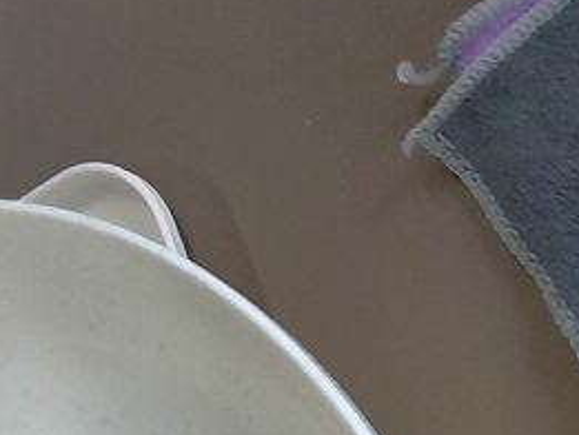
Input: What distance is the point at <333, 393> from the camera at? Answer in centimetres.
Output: Approximately 16.8cm
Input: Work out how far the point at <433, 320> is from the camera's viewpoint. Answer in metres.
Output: Approximately 0.309m
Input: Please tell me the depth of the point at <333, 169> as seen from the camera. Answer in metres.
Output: Approximately 0.331m
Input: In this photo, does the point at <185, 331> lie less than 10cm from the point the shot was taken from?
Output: No
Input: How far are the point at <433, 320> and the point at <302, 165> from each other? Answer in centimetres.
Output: Approximately 6.8cm
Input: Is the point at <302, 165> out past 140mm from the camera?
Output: Yes
